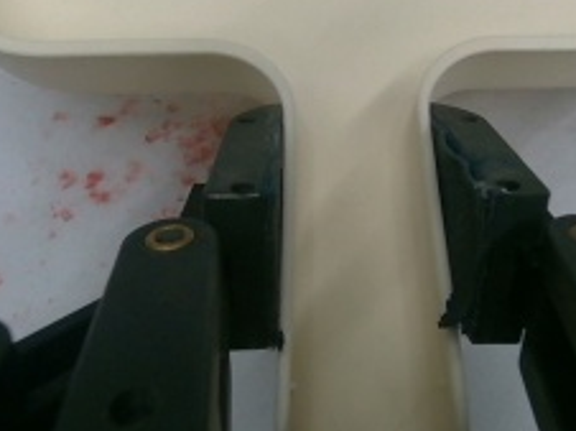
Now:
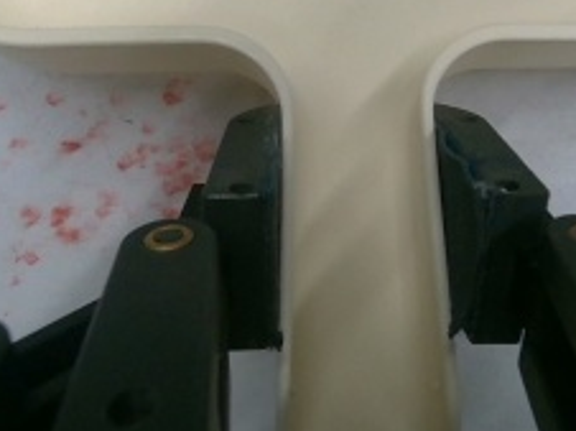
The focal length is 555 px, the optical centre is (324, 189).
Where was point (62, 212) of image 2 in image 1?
[95, 177]
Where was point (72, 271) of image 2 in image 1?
[102, 228]
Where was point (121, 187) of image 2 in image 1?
[147, 157]
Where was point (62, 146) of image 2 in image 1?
[98, 120]
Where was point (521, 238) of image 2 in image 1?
on the gripper
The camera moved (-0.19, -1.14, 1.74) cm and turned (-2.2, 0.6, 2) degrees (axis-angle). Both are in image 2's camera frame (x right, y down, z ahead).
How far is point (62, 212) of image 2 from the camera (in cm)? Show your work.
Same point in image 1: (95, 177)
Lens distortion: small
Corrected for the turn = (95, 177) rotated by (2.2, -0.6, -2) degrees = (87, 164)
Parallax in y = 164 − 212 = -48 px
Pixels from centre = 164 − 189 = -25 px
Depth = (focal length × move down − pixels from centre × move ahead) / parallax = (555 × (-1.14) − (-25) × 1.74) / (-48) = (-632.7 − (-43.5)) / (-48) = -589.2 / (-48) = 12.3 cm
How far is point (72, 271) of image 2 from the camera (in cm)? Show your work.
Same point in image 1: (102, 228)
Lens distortion: small
Corrected for the turn = (102, 228) rotated by (2.2, -0.6, -2) degrees = (97, 215)
Parallax in y = 215 − 271 = -56 px
Pixels from centre = 215 − 189 = 26 px
Depth = (focal length × move down − pixels from centre × move ahead) / parallax = (555 × (-1.14) − 26 × 1.74) / (-56) = (-632.7 − 45.24) / (-56) = -677.94 / (-56) = 12.1 cm
